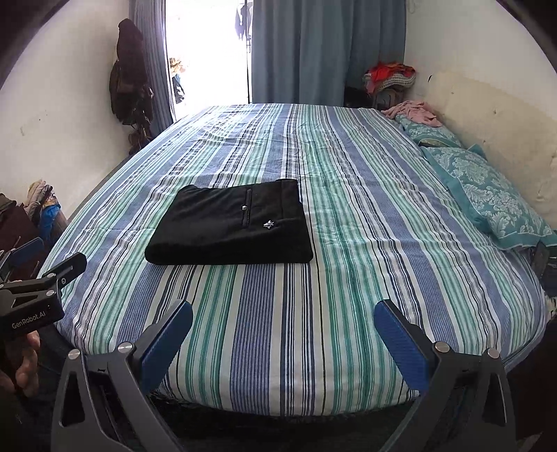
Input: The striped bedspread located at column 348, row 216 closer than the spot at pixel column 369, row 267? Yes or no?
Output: No
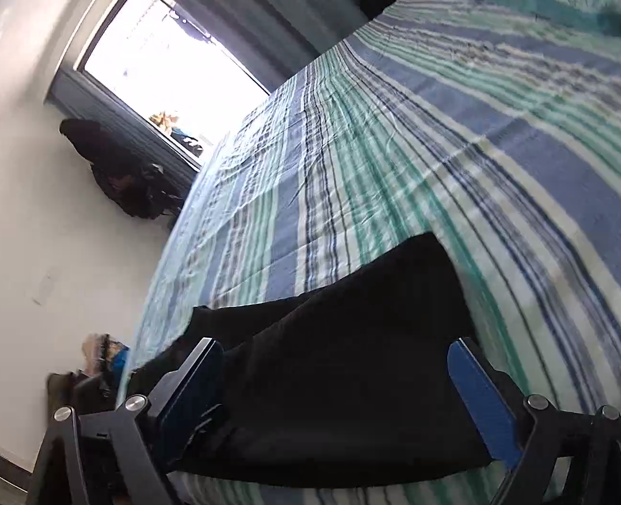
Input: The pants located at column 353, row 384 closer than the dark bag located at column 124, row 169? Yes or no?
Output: Yes
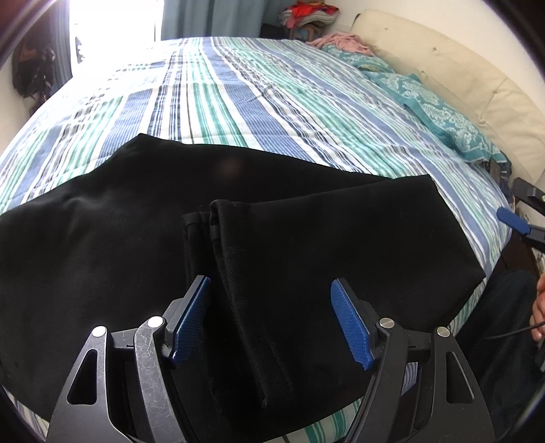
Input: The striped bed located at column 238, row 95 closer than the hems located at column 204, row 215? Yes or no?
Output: No
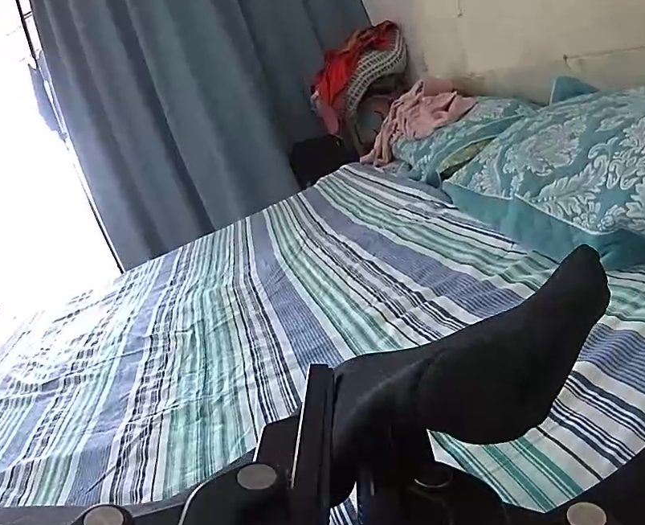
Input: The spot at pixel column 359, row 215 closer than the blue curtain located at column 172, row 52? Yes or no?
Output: Yes
